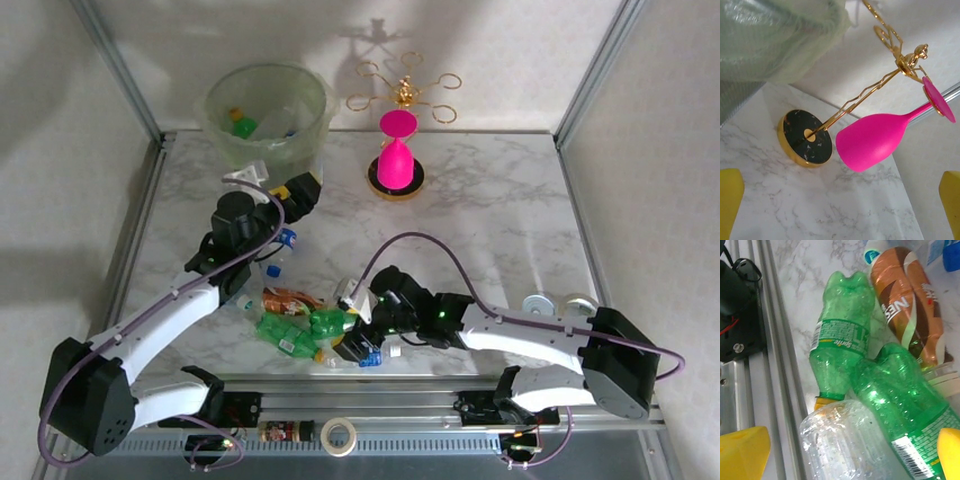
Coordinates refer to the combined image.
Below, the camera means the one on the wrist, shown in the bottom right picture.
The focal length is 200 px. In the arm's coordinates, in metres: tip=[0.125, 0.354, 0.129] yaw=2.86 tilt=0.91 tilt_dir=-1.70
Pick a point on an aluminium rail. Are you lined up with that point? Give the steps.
Aluminium rail: at (782, 365)
Going straight down, the gripper lands at: (876, 449)
Offset right in the image ≈ -0.119 m
Offset up in the image ≈ 0.102 m
Image right, in the arm's axes = (cos(yaw), sin(yaw)) = (cos(2.86), sin(2.86)) = (-0.961, 0.278)
Image up, in the arm's axes = (-sin(yaw), cos(yaw)) = (-0.278, -0.961)
Move = offset right × image right + offset up × image up = -0.119 × (-0.961, 0.278) + 0.102 × (-0.278, -0.961) = (0.086, -0.131) m
Goal = tip + move = (0.125, 0.354) + (0.086, -0.131) = (0.211, 0.223) m
Length of the move = √(0.086² + (-0.131)²) = 0.157 m
Lined up (within 0.02 m)? 0.157 ≥ 0.02, so no
